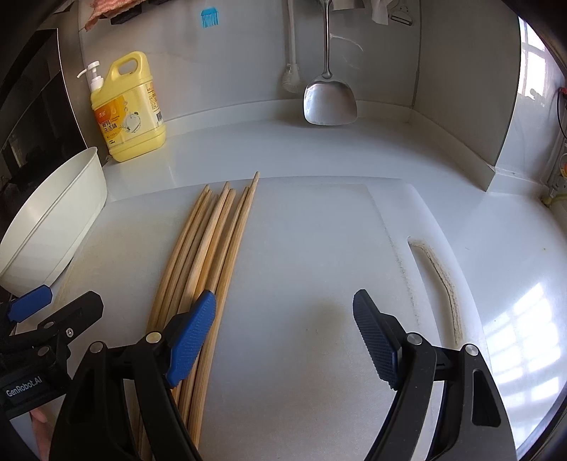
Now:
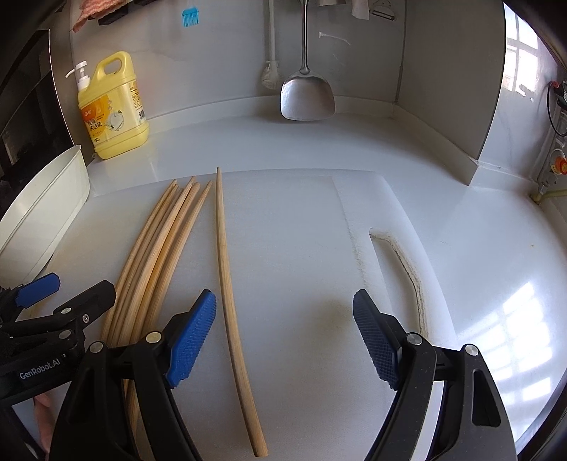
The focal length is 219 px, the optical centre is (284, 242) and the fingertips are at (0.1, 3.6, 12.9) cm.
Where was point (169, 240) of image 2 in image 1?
[213, 247]
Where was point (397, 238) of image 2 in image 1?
[431, 246]
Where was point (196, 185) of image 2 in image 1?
[232, 192]
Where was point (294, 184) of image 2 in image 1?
[330, 193]
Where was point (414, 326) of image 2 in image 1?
[448, 328]
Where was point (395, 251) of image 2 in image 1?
[429, 258]
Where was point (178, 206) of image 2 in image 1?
[217, 213]
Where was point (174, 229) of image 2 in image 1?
[216, 236]
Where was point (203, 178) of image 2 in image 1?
[239, 184]
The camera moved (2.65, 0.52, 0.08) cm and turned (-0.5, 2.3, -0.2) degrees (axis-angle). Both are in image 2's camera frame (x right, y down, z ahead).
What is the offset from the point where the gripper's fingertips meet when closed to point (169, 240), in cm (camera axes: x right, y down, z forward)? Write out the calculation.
Same point in image 1: (213, 247)
Lens distortion: too large to triangulate
Estimated depth ≈ 14.6 cm
Right of the camera ≈ -8.5 cm
Down from the camera ≈ -0.1 cm
Offset = (right, down, depth) - fingertips = (-8.5, -0.1, 14.6) - (0.1, 3.6, 12.9) = (-8.6, -3.7, 1.7) cm
Between the fingers? no
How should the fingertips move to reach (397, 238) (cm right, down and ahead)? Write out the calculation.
Same point in image 1: (431, 246)
Lens distortion: too large to triangulate
Estimated depth ≈ 15.4 cm
Right of the camera ≈ 8.8 cm
Down from the camera ≈ -0.3 cm
Offset = (right, down, depth) - fingertips = (8.8, -0.3, 15.4) - (0.1, 3.6, 12.9) = (8.7, -3.9, 2.5) cm
Between the fingers? no
